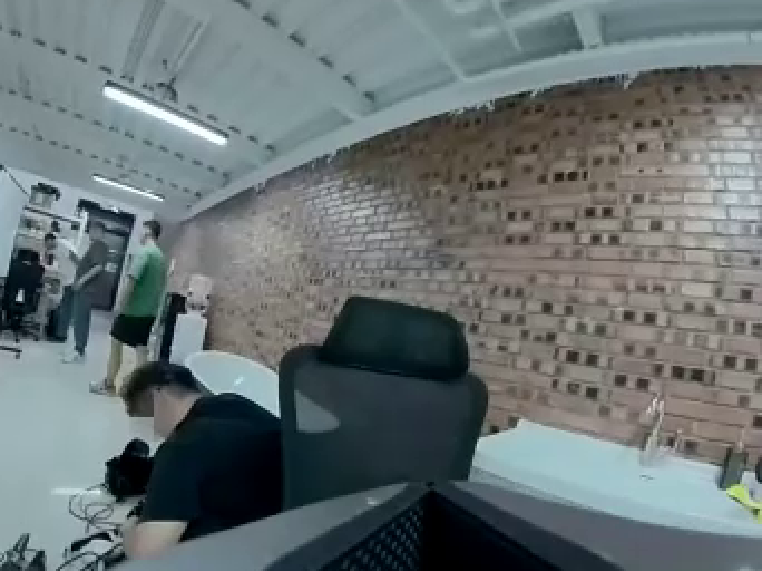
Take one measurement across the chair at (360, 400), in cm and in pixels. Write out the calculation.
Real size ≈ 49.8 cm
Edges: (279, 404), (486, 396)
Size in pixels = √((486 − 279)² + (404 − 396)²) = 207 px
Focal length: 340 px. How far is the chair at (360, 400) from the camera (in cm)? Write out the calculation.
Depth = focal length × real size ÷ size in pixels = 340 × 49.8 ÷ 207 = 81.8 cm
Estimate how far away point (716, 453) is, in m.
0.866
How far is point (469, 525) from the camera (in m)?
0.089
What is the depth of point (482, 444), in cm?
94.5
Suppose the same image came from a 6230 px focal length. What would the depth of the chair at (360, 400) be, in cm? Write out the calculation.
Depth = focal length × real size ÷ size in pixels = 6230 × 49.8 ÷ 207 = 1498.8 cm
